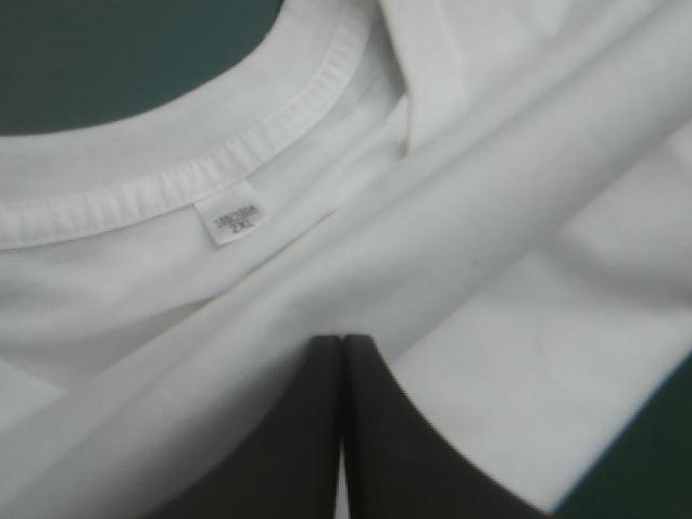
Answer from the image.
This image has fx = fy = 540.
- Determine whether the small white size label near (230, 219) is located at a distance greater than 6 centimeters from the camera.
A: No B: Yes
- B: Yes
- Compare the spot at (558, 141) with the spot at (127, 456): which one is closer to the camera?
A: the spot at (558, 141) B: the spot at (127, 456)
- B: the spot at (127, 456)
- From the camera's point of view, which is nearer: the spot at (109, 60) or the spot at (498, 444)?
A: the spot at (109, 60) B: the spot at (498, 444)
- A: the spot at (109, 60)
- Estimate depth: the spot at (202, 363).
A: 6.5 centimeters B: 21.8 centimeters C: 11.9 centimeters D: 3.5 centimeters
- C: 11.9 centimeters
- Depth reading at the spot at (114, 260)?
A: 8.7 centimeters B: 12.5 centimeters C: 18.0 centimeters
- B: 12.5 centimeters
